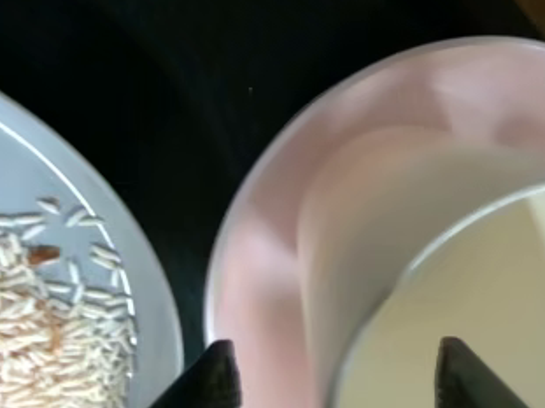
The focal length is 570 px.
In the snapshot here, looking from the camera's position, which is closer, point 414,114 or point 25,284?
point 414,114

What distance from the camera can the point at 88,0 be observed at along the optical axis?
13.9 centimetres

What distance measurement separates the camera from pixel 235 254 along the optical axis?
122mm

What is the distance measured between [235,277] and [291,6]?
0.235ft

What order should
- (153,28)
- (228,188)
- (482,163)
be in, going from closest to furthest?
(482,163) → (153,28) → (228,188)

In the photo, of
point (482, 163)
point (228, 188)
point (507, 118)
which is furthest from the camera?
point (228, 188)

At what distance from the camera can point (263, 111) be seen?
0.515ft

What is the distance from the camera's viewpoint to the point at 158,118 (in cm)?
15.3

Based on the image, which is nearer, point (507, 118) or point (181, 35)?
point (507, 118)

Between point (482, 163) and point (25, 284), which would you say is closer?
point (482, 163)

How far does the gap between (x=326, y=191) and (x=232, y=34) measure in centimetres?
5.5

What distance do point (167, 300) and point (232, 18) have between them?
74mm

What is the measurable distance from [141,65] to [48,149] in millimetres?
30

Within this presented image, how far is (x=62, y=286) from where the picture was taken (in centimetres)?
16.4

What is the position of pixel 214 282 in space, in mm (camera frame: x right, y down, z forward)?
(-12, 16, 121)

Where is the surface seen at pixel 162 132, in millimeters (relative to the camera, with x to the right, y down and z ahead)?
(-29, -19, 155)

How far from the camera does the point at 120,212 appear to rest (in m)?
0.14

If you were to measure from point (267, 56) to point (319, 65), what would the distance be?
1.5cm

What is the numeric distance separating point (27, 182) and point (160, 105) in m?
0.04

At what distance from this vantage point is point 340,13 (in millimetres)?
149

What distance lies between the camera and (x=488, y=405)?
6.8 centimetres

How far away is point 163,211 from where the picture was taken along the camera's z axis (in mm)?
164

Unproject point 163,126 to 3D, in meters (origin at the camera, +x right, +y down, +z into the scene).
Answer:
(-0.028, -0.021, 0.154)
